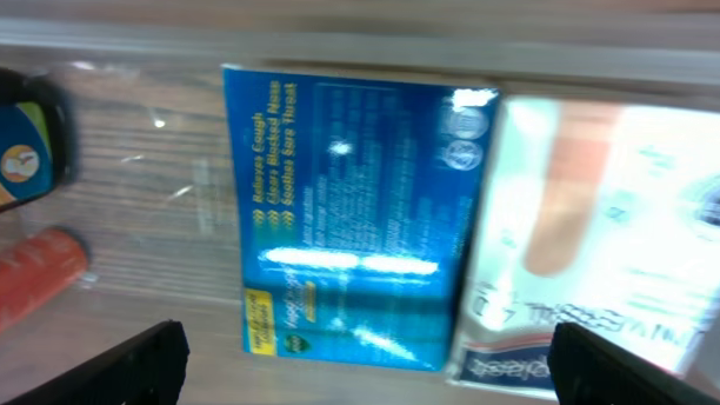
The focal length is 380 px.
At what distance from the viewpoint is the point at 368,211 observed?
0.128 m

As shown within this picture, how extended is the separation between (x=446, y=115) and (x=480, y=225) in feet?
0.124

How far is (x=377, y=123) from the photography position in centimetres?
11.8

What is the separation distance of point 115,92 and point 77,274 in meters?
0.091

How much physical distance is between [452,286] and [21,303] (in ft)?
0.566

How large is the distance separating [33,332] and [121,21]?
176mm

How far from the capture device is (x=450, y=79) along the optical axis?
0.475 feet

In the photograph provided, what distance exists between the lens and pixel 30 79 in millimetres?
158

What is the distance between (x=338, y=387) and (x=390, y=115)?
155 mm

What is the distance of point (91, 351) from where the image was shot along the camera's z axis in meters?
0.209

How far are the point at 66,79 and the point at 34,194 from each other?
1.93 inches

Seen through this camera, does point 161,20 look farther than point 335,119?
Yes

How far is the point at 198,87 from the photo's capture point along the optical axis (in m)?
0.154

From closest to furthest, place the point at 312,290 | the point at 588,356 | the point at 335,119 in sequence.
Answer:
1. the point at 588,356
2. the point at 335,119
3. the point at 312,290

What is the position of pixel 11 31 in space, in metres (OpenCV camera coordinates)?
(-0.139, -0.068, 0.152)

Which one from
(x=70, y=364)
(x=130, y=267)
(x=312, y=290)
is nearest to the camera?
(x=312, y=290)

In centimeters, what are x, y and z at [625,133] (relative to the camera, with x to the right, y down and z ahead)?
(7.6, -2.0, 10.8)

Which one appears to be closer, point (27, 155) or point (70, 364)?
point (27, 155)

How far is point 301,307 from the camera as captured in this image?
146 millimetres

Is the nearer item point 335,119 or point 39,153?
point 335,119

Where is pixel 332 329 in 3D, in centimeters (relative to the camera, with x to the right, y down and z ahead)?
(-1.1, 4.9, 14.8)

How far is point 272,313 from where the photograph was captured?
149 mm

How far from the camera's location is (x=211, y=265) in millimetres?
183
